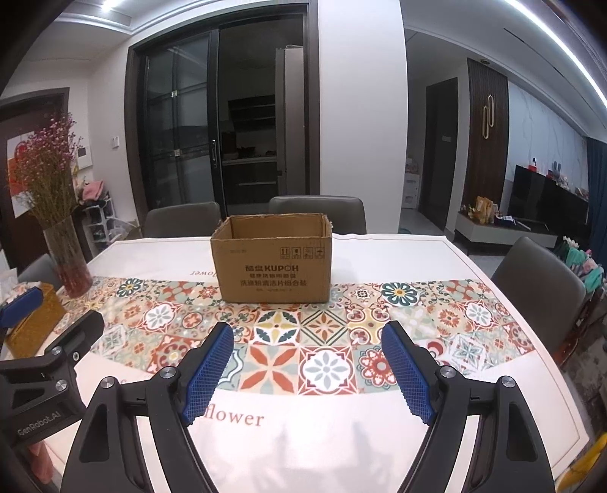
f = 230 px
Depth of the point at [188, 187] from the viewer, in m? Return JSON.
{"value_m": 1.642}
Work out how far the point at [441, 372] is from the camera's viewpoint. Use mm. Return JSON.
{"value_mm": 69}
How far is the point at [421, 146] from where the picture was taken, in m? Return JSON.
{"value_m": 3.093}
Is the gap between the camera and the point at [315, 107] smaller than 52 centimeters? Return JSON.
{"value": false}
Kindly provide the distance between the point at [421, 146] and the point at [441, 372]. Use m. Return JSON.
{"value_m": 3.980}
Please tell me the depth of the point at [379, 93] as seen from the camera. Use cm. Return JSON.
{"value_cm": 117.3}
